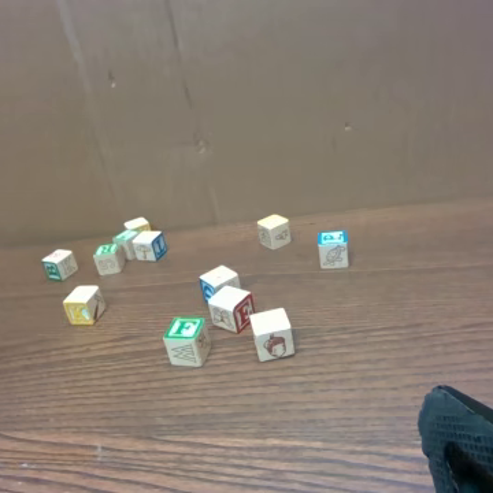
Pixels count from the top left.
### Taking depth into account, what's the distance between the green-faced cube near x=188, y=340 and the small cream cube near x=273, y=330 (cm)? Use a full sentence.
The distance separating the green-faced cube near x=188, y=340 and the small cream cube near x=273, y=330 is roughly 7.2 cm.

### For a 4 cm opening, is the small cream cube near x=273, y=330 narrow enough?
Yes.

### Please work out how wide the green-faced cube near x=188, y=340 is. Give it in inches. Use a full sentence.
The breadth of the green-faced cube near x=188, y=340 is about 1.5 in.

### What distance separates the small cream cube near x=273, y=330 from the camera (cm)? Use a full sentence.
The distance from the camera to the small cream cube near x=273, y=330 is 36.3 cm.

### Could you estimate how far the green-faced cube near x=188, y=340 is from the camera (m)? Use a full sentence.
The camera sees the green-faced cube near x=188, y=340 at a depth of 0.377 m.

